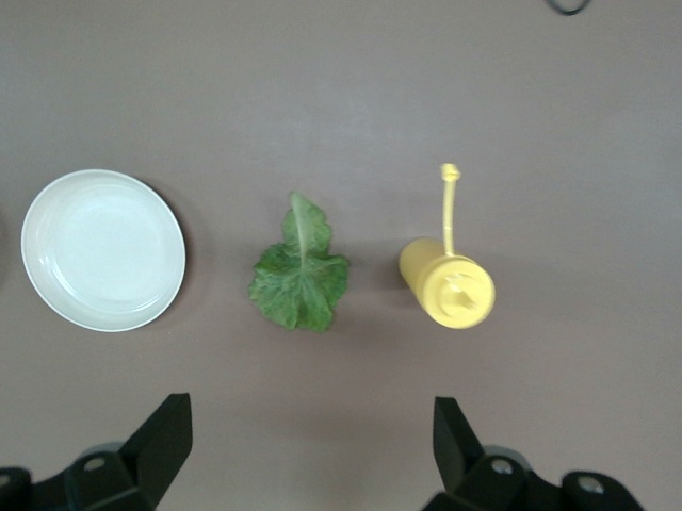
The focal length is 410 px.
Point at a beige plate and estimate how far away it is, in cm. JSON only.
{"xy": [102, 250], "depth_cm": 51.2}
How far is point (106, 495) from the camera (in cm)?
9.3
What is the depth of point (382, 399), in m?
0.55
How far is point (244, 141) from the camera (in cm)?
49.6
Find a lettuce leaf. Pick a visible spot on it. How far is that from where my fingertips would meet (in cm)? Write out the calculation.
Where the fingertips would meet: at (316, 407), depth: about 16.4 cm
Lettuce leaf: at (299, 273), depth: about 50.4 cm
Ahead = object depth - fingertip depth = 50.4 - 16.4 = 34.0 cm
Right of the fingertips: about -4.2 cm
Down from the fingertips: about -4.1 cm
Straight-line distance = sqrt(ahead^2 + right^2 + down^2) = sqrt(34.0^2 + (-4.2)^2 + (-4.1)^2) = 34.5 cm
